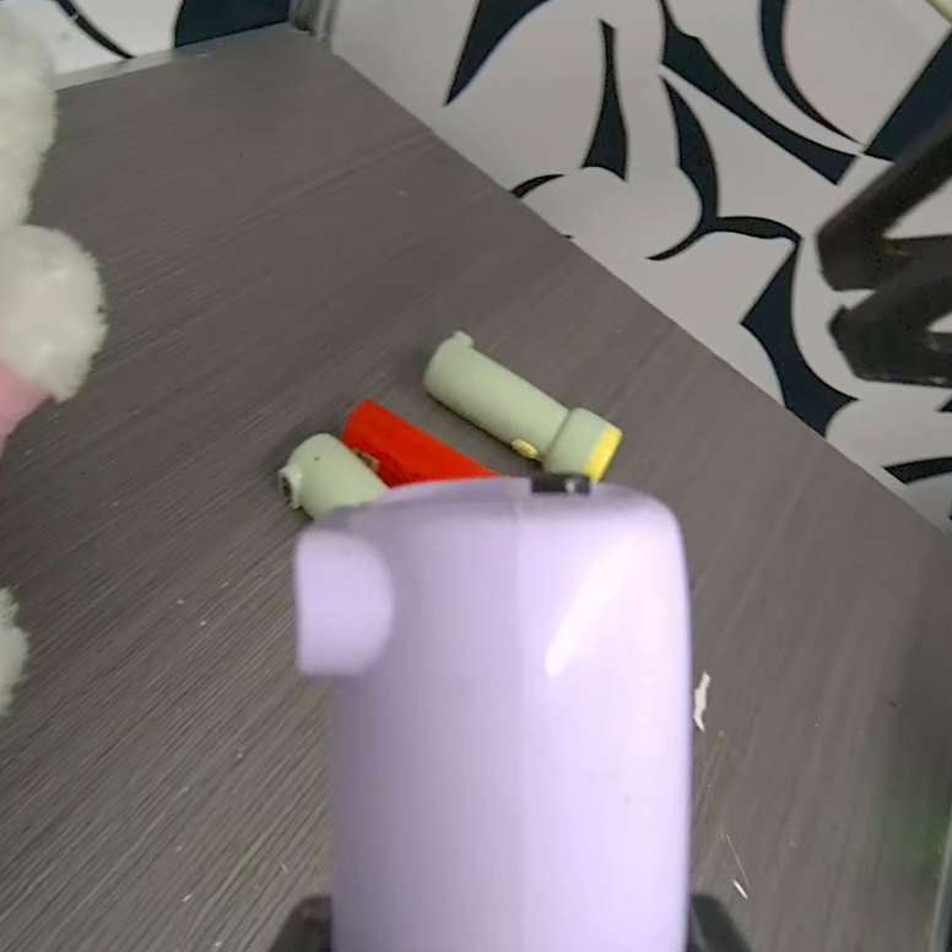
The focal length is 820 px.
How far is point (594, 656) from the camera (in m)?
0.068
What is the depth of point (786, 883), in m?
0.406
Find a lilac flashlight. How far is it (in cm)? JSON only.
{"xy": [491, 599], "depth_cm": 6.6}
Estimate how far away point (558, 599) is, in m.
0.067
